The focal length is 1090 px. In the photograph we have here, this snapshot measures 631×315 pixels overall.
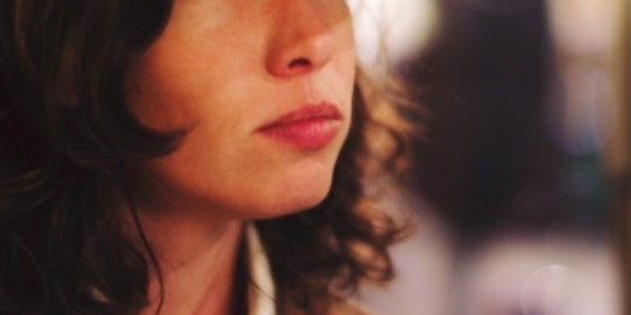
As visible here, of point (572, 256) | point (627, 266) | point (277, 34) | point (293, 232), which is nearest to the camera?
point (277, 34)

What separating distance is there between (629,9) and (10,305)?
3.08ft

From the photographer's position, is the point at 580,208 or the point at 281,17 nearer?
the point at 281,17

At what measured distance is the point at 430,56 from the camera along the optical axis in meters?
2.82

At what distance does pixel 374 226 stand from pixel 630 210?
559mm

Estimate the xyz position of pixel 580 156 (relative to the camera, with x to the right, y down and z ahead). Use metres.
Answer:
(0.77, 0.00, 3.17)

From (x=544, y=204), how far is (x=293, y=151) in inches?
89.5

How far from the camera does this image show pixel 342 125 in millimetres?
824

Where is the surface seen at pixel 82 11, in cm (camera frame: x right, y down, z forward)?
(-17, -10, 78)

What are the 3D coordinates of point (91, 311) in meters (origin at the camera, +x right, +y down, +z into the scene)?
(-0.17, 0.12, 0.85)

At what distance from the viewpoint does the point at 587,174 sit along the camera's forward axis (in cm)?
316

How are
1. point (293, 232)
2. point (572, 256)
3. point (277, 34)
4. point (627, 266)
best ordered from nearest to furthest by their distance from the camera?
point (277, 34)
point (293, 232)
point (627, 266)
point (572, 256)

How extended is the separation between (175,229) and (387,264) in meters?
0.26

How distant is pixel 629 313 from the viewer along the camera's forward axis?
1.47 metres

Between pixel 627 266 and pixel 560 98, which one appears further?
pixel 560 98

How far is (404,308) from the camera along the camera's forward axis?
2.73 m

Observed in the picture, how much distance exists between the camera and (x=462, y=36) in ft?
9.70

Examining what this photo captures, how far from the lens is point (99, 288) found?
2.81 ft

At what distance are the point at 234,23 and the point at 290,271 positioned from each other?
31 cm

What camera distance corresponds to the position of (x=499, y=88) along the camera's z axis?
9.49 ft

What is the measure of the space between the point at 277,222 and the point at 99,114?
0.93 feet

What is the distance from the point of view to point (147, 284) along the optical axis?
88 centimetres
